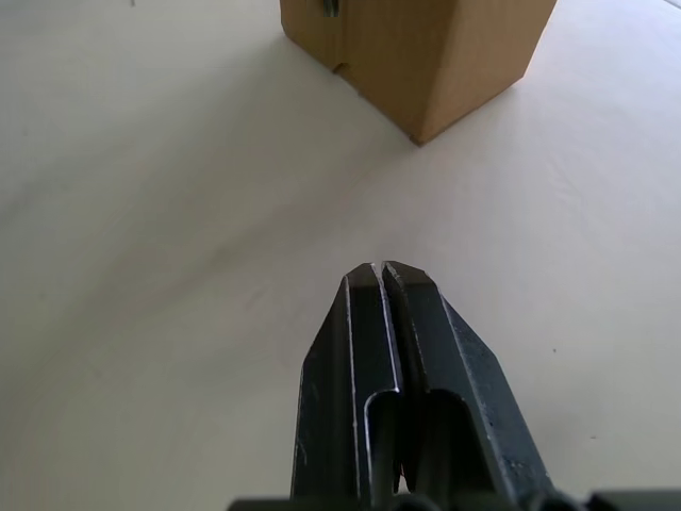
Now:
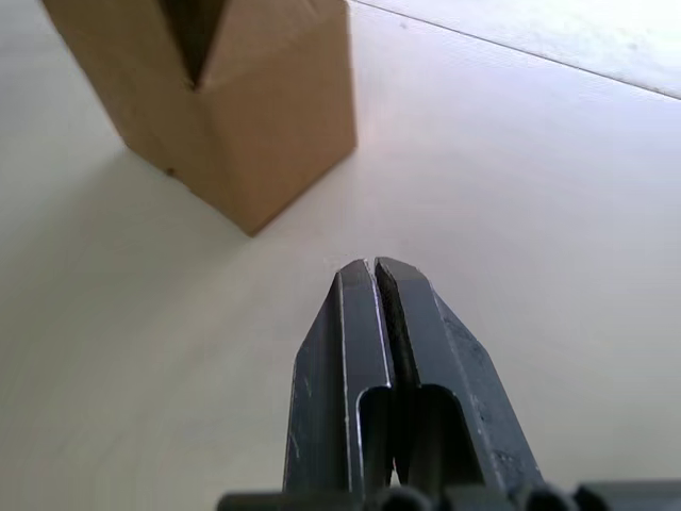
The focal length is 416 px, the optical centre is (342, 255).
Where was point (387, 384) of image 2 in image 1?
on the gripper
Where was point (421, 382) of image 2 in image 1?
on the gripper
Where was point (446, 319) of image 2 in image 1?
on the gripper
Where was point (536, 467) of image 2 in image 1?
on the gripper
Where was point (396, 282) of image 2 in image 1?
on the gripper
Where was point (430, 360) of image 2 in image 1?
on the gripper
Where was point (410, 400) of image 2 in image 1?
on the gripper
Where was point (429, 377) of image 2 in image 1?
on the gripper
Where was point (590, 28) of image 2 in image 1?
out of view
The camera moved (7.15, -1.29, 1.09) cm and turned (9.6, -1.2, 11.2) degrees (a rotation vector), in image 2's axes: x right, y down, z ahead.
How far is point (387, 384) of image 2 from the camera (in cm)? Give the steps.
Same point in image 1: it moves with the camera, so can't triangulate
Estimated depth ≈ 6.1 cm
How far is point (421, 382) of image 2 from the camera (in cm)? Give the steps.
Same point in image 1: it moves with the camera, so can't triangulate
Estimated depth ≈ 5.9 cm
